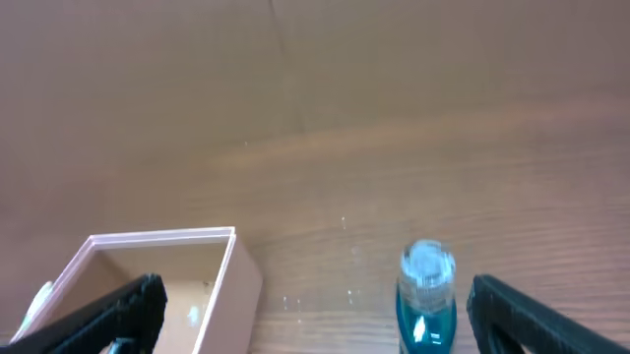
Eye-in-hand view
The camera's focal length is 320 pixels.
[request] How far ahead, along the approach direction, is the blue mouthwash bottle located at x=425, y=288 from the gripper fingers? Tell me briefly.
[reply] 0.063 metres or so.
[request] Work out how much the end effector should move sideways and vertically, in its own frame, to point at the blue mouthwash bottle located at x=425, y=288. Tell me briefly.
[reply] Go 0.063 metres to the right and 0.059 metres down.
